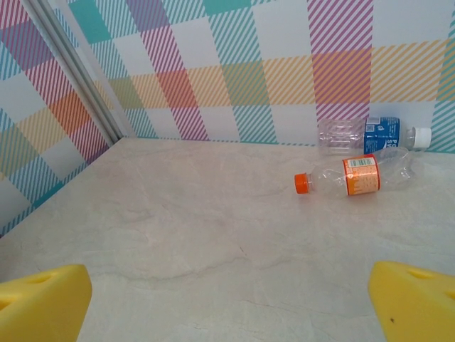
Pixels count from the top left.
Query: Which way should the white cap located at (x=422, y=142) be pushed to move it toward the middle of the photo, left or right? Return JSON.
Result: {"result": "left"}
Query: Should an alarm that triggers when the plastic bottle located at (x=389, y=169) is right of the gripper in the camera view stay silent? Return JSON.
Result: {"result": "no"}
